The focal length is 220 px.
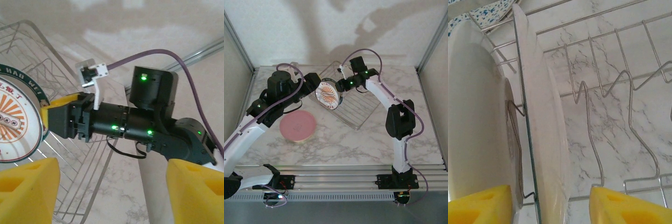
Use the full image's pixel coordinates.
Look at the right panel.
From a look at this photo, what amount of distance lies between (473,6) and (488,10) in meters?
0.131

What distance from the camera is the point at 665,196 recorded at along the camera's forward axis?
0.219m

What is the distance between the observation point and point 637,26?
0.884 feet

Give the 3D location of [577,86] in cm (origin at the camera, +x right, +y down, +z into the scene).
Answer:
(2.2, -3.1, 26.9)

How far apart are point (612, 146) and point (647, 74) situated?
0.091m

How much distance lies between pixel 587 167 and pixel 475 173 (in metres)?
0.171

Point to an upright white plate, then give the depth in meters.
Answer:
[545,138], 0.091 meters

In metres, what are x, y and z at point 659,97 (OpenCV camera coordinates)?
(0.108, -0.016, 0.243)

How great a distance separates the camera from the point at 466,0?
0.193 m

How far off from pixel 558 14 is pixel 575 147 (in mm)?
184

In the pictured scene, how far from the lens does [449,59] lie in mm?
94

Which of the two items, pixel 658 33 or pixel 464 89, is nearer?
pixel 464 89

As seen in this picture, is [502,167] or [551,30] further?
[551,30]

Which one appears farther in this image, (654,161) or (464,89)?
(654,161)

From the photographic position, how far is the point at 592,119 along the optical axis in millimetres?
255

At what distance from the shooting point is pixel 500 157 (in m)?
0.110

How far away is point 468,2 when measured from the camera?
195 mm

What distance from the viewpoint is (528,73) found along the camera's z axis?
9.1 cm
